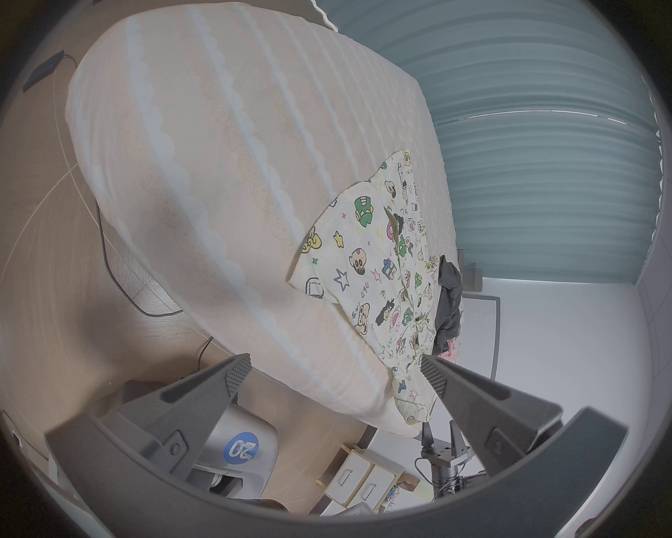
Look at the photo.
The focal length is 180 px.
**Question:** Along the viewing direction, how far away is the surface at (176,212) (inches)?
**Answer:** approx. 4.1in

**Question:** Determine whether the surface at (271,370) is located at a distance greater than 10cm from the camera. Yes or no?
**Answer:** yes

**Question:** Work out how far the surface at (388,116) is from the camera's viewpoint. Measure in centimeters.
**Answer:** approx. 37.4cm

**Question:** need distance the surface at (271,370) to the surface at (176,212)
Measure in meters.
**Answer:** approx. 0.204m

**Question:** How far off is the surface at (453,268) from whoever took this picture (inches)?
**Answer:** approx. 33.4in

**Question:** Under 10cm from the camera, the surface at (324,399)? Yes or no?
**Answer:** no

